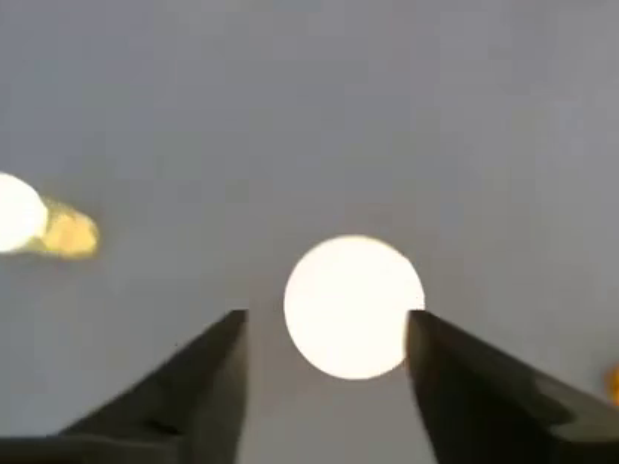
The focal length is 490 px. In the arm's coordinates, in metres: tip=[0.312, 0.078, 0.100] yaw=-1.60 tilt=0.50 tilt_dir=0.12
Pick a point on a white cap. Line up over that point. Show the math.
White cap: pixel (352, 305)
Going straight down, the gripper lands at: (340, 331)
Gap right in the image ≈ 0.004 m
Gap up in the image ≈ 0.008 m
Image right, in the arm's axes = (cos(yaw), sin(yaw)) = (cos(-1.60), sin(-1.60)) = (-0.029, -1.000)
Image up, in the arm's axes = (-sin(yaw), cos(yaw)) = (1.000, -0.029)
Move = gap right × image right + gap up × image up = 0.004 × (-0.029, -1.000) + 0.008 × (1.000, -0.029) = (0.008, -0.004) m
Target = tip + move = (0.312, 0.078) + (0.008, -0.004) = (0.320, 0.074) m
Distance to move = √(0.008² + (-0.004)²) = 0.009 m
Lined up to begin with (within 0.02 m)? 0.009 < 0.02, so yes
